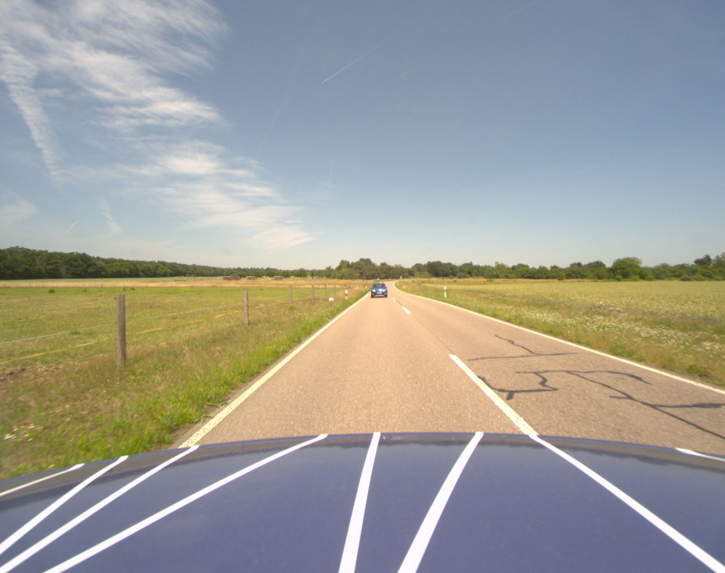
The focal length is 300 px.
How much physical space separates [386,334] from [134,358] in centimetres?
627

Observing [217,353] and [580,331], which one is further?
[580,331]

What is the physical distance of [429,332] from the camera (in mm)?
9492

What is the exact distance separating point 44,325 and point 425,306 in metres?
17.6

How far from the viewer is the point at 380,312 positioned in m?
16.2

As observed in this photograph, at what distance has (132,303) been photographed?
20984 millimetres

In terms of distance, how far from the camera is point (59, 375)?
19.4 ft

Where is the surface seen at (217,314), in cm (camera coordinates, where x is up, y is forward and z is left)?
(-142, 1581, 730)

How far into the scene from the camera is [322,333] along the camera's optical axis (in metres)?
10.1

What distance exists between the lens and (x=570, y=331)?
29.7ft

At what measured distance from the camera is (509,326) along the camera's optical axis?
1064 cm

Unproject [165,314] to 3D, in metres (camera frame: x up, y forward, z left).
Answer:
(-1.43, 15.94, 9.91)

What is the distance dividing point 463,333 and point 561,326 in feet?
12.4

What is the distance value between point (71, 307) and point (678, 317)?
3185 centimetres

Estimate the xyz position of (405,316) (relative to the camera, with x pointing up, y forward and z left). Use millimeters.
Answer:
(-1395, 13947, -2057)

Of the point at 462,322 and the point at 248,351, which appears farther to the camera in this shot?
the point at 462,322

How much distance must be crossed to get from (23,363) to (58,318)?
949cm

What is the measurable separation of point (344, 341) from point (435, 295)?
22.2 meters

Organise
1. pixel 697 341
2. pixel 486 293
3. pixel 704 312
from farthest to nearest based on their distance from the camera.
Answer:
1. pixel 486 293
2. pixel 704 312
3. pixel 697 341

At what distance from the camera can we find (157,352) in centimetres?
756

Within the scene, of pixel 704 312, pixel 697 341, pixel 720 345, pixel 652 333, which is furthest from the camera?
pixel 704 312

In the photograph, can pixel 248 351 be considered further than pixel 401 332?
No

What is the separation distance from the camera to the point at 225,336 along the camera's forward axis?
28.5 feet
